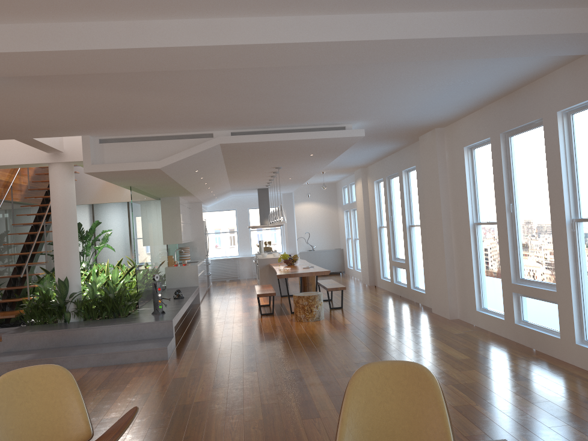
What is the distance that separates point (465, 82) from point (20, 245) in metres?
8.47

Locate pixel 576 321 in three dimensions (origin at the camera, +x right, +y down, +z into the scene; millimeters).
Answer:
(2575, 917, 4844)

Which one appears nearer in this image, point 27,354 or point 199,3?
point 199,3

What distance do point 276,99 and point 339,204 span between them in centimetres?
1067

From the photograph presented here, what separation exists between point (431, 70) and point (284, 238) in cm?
1215

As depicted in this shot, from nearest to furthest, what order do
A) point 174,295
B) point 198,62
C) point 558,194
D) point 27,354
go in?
point 198,62, point 558,194, point 27,354, point 174,295

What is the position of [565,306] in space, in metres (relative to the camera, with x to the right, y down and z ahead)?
(2.53, 0.80, 4.96)

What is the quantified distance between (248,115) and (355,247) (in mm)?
8865

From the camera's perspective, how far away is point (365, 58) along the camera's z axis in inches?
151

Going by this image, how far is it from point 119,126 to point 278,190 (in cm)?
899

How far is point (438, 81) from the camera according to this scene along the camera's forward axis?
4.94 m

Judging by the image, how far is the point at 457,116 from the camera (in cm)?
677

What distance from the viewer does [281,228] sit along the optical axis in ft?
54.3

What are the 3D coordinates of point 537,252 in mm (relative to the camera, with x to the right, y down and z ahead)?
(2518, 327, 5509)

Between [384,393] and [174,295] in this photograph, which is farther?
[174,295]

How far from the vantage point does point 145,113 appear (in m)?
5.42

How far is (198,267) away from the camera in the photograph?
11.2 m

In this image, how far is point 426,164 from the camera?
797cm

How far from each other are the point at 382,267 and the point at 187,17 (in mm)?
8966

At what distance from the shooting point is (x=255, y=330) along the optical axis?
304 inches

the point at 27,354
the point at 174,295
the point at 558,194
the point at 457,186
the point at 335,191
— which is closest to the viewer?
the point at 558,194

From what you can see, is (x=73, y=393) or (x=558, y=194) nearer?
(x=73, y=393)

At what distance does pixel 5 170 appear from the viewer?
9.20 metres
